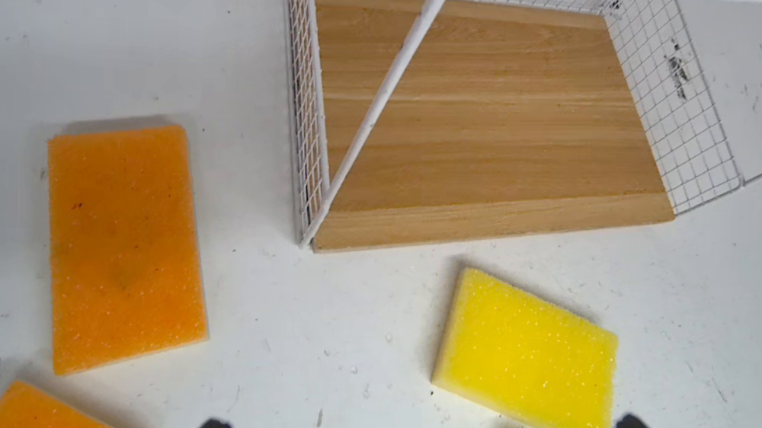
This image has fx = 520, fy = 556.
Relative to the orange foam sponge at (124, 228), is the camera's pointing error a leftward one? No.
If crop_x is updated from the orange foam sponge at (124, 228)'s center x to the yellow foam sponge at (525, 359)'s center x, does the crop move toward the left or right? Right.
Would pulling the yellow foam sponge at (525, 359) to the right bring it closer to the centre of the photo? No.
